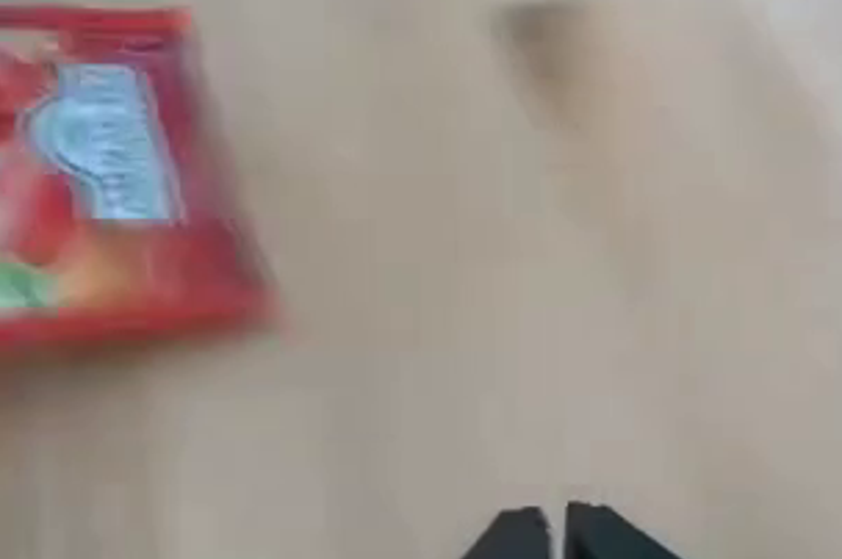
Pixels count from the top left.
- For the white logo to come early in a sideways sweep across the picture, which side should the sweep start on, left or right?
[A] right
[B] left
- B
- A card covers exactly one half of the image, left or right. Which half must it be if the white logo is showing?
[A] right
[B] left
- A
